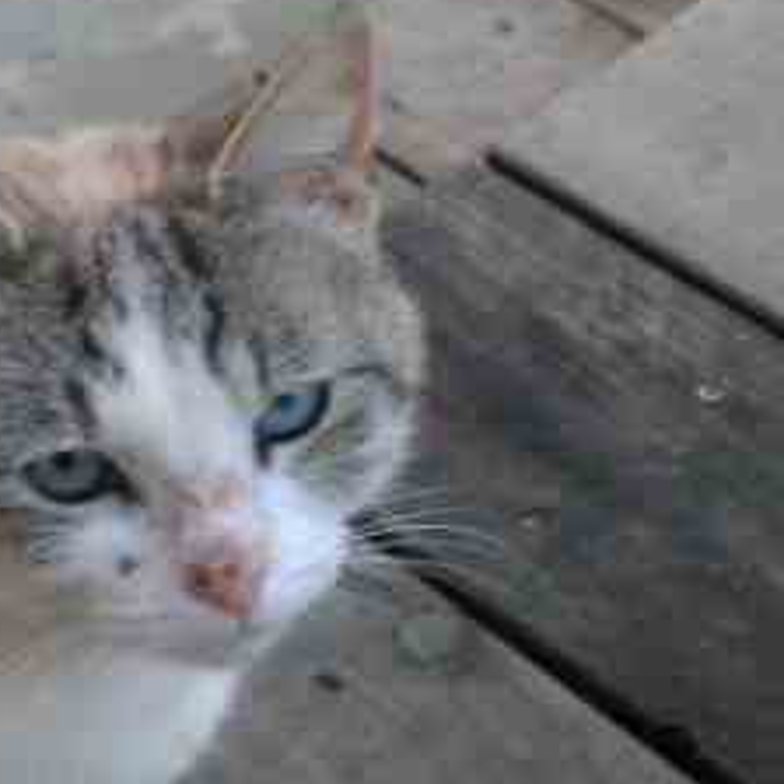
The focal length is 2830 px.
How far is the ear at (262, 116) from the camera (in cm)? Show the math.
Opposite edges: (167, 129), (380, 129)
Real span ≈ 4.3 cm
Span in the image = 380 − 167 = 213 px
Depth = focal length × real span ÷ span in the image = 2830 × 4.3 ÷ 213 = 57.1 cm
